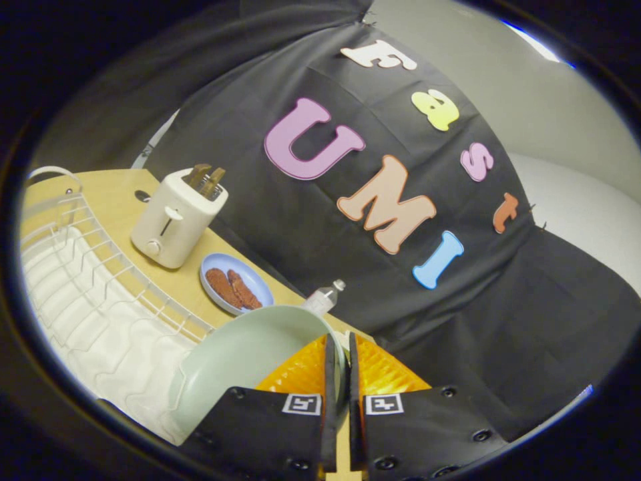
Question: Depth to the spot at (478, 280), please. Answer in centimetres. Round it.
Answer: 93 cm

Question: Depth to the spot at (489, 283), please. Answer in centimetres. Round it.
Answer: 98 cm

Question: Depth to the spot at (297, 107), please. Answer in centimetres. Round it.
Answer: 65 cm

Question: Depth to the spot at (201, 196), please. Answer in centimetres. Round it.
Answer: 37 cm

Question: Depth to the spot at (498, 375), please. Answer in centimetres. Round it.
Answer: 62 cm

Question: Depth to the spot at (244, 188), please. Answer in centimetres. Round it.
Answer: 71 cm

